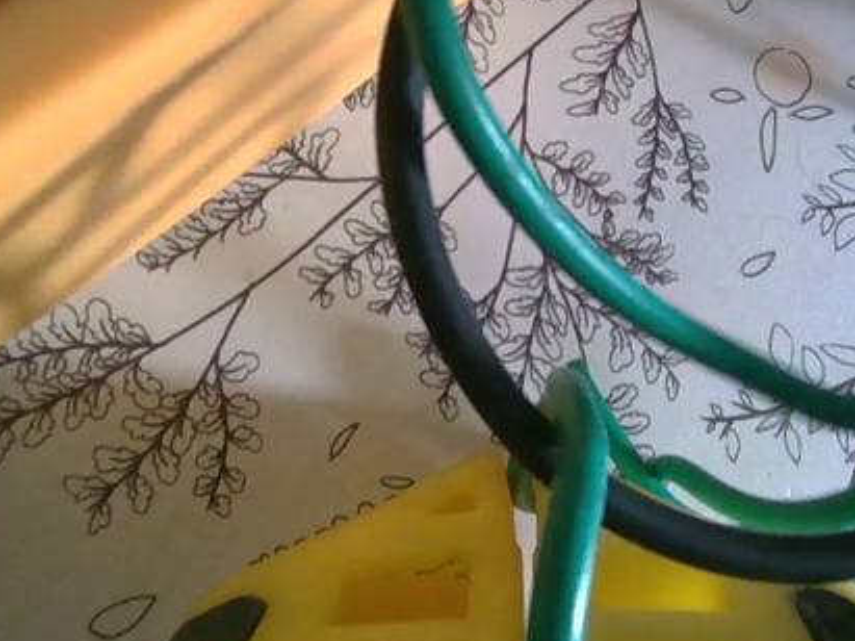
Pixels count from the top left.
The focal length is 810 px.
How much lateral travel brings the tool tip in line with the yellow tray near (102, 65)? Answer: left 20 mm
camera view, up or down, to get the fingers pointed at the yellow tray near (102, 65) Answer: up
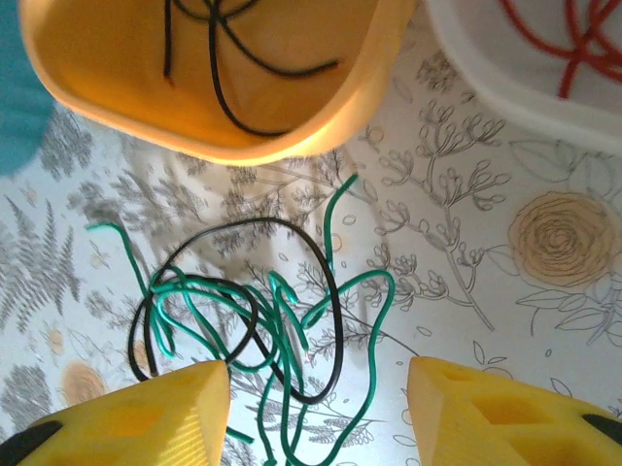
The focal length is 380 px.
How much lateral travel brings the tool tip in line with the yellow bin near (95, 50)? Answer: left 110 mm
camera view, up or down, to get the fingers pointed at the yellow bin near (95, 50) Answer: up
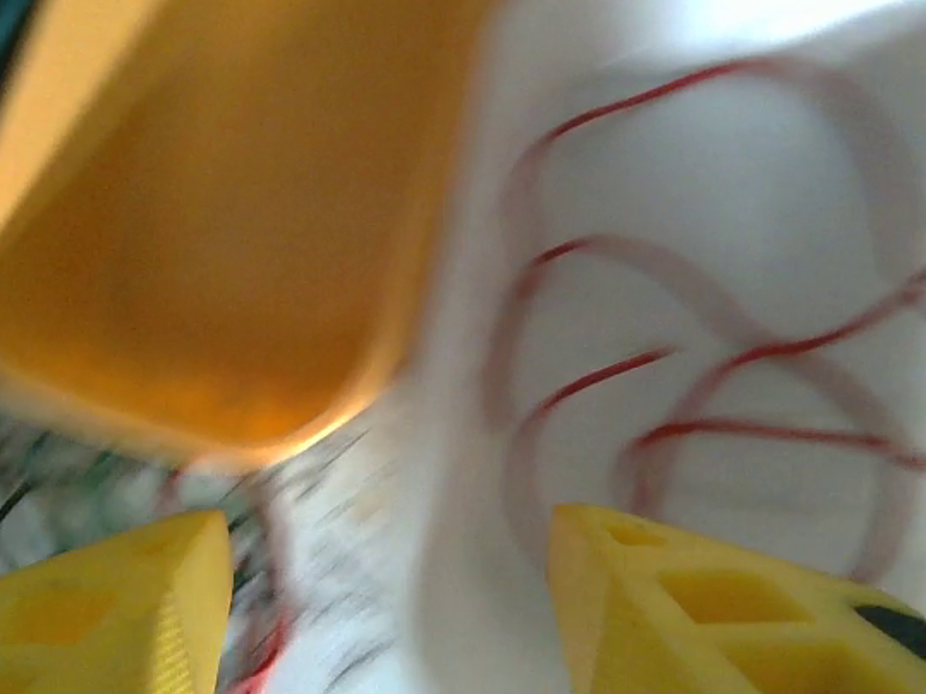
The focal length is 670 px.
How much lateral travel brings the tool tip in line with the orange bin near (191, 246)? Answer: left 79 mm
